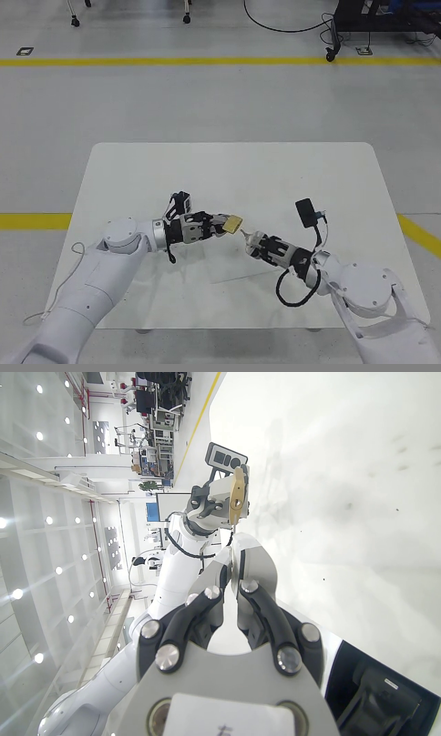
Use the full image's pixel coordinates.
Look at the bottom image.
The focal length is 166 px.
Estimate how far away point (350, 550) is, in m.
0.199
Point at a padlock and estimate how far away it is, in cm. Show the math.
Pixel: (237, 491)
Opposite edges: (235, 525), (239, 467)
Apparent span = √((239 − 235)² + (525 − 467)²) = 58 px
Physical span ≈ 5.7 cm
Distance = focal length × physical span ÷ apparent span = 166 × 5.7 ÷ 58 = 16.3 cm
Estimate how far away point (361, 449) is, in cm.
17.0
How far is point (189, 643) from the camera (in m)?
0.067
